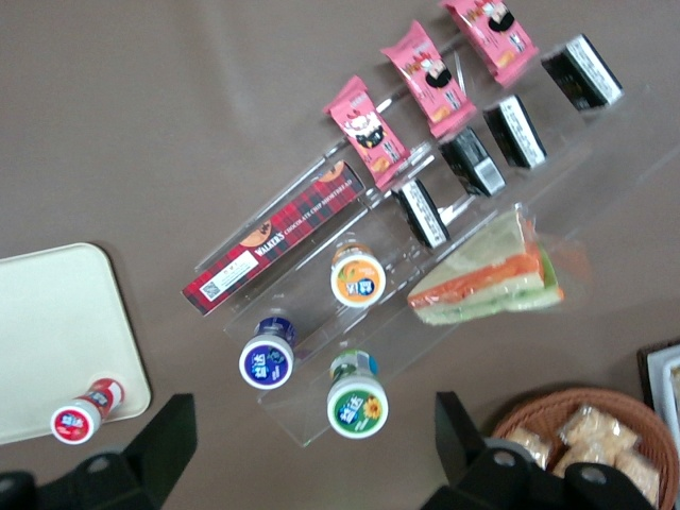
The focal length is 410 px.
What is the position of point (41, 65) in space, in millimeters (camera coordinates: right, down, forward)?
(-393, -247, 527)

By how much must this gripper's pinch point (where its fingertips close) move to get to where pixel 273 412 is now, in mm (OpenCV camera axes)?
(-98, 183, 459)

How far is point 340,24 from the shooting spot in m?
0.526

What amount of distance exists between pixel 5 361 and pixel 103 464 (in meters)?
0.672

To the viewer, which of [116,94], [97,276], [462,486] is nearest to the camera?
[462,486]

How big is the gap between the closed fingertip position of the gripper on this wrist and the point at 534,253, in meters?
0.253

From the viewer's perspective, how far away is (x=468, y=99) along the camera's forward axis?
19.30 inches

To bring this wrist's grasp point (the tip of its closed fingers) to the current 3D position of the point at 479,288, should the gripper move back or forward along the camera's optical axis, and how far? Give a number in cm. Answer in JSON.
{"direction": "forward", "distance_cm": 21.1}

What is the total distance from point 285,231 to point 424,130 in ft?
0.786

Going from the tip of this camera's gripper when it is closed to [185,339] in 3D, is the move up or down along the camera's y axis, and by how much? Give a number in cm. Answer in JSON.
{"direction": "down", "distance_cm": 6.9}

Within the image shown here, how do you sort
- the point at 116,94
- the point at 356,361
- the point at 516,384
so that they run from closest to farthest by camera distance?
the point at 356,361 < the point at 116,94 < the point at 516,384

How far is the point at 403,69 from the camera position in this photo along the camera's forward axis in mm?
472

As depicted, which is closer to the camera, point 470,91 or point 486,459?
point 486,459

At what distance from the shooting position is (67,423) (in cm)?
52.3

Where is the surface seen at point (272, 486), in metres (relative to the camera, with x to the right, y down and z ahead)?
(-0.114, 0.362, 0.639)

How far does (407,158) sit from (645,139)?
34.5cm

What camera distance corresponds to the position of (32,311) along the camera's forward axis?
1.903ft

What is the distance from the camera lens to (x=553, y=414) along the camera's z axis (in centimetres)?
59.5

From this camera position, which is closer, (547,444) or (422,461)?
(547,444)

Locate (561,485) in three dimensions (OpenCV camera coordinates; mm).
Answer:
(51, 55, 96)

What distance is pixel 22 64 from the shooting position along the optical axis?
20.70 inches

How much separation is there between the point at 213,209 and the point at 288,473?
0.420 m

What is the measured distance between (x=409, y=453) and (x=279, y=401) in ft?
0.715

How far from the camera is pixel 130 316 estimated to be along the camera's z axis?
1.923 feet

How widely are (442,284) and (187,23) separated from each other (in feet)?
1.507

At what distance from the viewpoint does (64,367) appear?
1.955ft

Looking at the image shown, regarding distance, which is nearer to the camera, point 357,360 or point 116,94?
point 357,360
